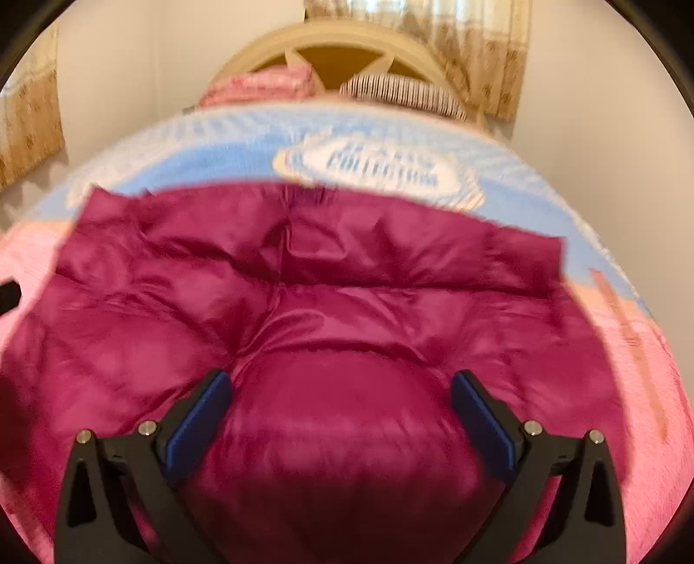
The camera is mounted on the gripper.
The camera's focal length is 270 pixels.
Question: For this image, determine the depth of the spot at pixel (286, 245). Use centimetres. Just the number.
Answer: 14.0

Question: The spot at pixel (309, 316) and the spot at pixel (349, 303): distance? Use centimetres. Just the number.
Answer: 2.1

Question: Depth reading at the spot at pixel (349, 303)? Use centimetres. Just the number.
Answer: 13.1

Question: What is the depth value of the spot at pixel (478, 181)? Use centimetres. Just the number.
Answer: 38.4

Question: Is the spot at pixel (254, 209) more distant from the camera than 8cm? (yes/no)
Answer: yes

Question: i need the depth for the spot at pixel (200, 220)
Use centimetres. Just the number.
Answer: 13.6

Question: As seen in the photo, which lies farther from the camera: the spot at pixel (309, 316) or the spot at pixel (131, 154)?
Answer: spot at pixel (131, 154)

